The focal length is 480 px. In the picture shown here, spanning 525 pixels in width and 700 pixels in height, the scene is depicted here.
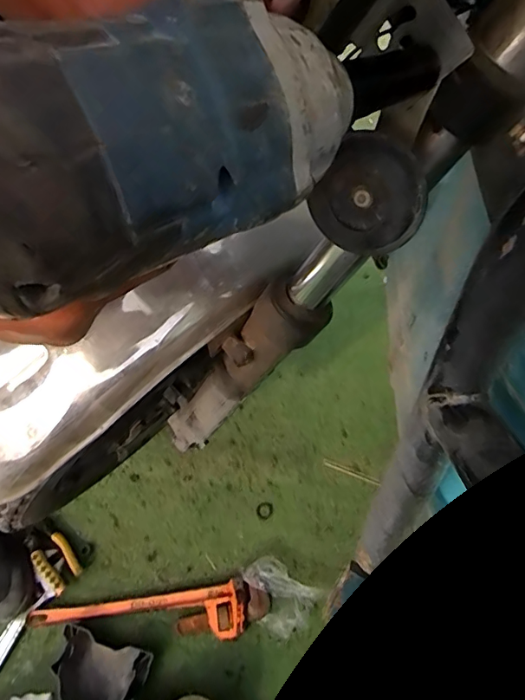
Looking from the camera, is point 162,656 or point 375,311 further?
point 375,311

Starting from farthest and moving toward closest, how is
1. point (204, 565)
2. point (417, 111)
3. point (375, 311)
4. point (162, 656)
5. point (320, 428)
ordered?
point (375, 311)
point (320, 428)
point (204, 565)
point (162, 656)
point (417, 111)

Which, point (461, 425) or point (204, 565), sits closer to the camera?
point (461, 425)

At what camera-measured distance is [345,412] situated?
3.029ft

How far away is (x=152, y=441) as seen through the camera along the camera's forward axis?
905mm

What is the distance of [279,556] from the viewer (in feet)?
2.610

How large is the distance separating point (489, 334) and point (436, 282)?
0.236 meters

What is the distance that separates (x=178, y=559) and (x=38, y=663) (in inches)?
9.57

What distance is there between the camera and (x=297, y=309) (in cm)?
35.7

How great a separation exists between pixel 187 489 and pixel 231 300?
571 mm

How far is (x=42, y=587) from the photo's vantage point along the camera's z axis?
0.783m

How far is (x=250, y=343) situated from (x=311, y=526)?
530 millimetres

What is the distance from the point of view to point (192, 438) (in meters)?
0.572

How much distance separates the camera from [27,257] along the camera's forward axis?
0.281ft

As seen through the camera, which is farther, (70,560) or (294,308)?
(70,560)

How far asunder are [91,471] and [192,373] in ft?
0.717

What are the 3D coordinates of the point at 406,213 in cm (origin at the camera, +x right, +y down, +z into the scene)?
(7.2, -6.8, 24.0)

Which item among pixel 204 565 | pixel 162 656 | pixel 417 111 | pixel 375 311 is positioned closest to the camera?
pixel 417 111

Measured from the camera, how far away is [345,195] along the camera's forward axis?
0.251m

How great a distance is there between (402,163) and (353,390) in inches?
29.44

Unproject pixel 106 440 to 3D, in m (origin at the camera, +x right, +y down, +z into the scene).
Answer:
(-0.202, 0.117, 0.628)

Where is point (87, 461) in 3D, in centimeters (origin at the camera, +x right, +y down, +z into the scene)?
(-24.0, 15.2, 66.1)

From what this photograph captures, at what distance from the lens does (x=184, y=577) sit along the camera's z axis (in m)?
0.795
